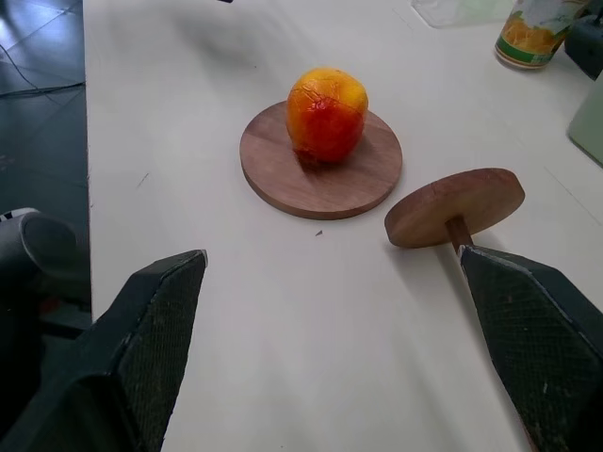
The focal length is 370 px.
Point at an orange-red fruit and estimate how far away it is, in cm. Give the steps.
Position in the image: (327, 103)
Edge pixels: (319, 161), (332, 69)
Size in pixels = sqrt((332 - 319)^2 + (161 - 69)^2) = 93 px
True size ≈ 7.1 cm
Depth = focal length * true size / size in pixels = 370 * 7.1 / 93 = 28.2 cm
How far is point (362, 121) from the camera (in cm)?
28.8
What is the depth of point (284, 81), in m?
0.40
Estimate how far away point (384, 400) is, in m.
0.23
